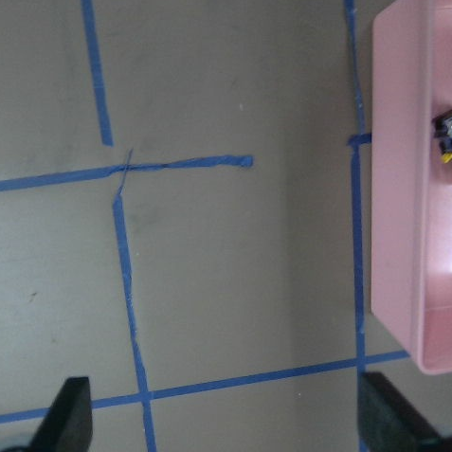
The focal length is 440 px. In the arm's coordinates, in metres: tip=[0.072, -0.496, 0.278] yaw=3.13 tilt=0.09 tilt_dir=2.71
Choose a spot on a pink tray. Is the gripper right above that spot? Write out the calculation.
Pink tray: at (431, 42)
Spot straight below the gripper: (178, 245)
Gap right in the picture ≈ 0.183 m
Gap up in the picture ≈ 0.164 m
Picture right, in the arm's axes = (cos(yaw), sin(yaw)) = (cos(3.13), sin(3.13)) = (-1.000, 0.012)
Picture up, in the arm's axes = (-sin(yaw), cos(yaw)) = (-0.012, -1.000)
Move = gap right × picture right + gap up × picture up = 0.183 × (-1.000, 0.012) + 0.164 × (-0.012, -1.000) = (-0.185, -0.162) m
New position = tip + move = (0.072, -0.496) + (-0.185, -0.162) = (-0.113, -0.658) m
Distance to move = √((-0.185)² + (-0.162)²) = 0.246 m
Lined up (within 0.02 m)? 0.246 ≥ 0.02, so no
